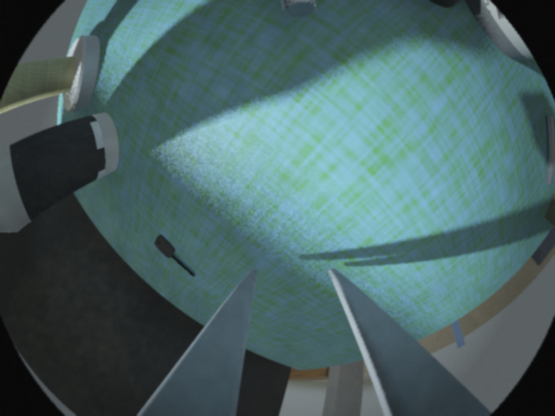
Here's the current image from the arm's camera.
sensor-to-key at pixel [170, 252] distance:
14.8 cm
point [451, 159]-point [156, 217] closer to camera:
point [451, 159]
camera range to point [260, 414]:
18.3 cm
